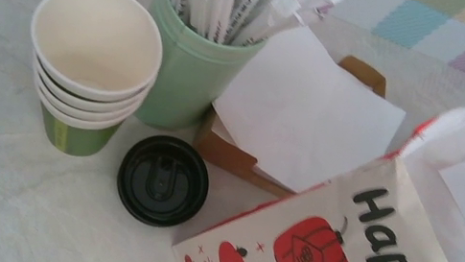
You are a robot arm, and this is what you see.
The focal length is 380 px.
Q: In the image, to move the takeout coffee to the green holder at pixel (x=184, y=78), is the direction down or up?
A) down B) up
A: B
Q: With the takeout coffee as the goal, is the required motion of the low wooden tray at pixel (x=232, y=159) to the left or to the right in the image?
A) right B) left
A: B
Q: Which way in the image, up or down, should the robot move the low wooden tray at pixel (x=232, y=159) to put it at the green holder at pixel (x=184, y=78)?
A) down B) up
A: B
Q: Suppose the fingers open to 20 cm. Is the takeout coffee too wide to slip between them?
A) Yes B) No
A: B
